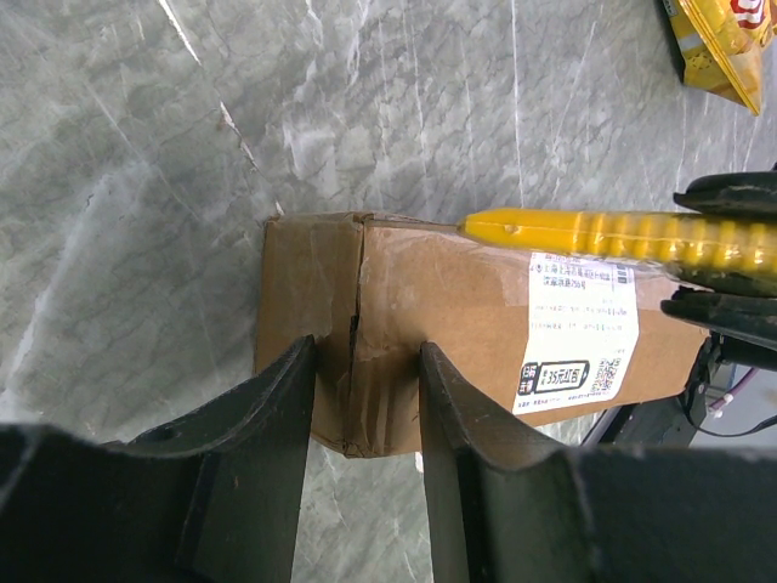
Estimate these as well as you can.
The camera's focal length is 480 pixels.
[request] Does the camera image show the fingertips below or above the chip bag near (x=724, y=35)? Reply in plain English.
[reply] The fingertips appear below the chip bag near (x=724, y=35) in the camera image.
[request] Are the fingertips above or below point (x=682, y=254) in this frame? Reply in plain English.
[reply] In the frame, the fingertips are below point (x=682, y=254).
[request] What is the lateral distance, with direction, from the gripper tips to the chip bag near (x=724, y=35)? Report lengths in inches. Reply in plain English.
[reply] The lateral shift required before the jaws line up with the chip bag is 9.6 inches to the right.
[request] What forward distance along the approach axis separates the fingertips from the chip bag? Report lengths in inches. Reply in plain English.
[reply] Counting only the direction the gripper points, the chip bag is ahead of the jaw tips by 11.0 inches.
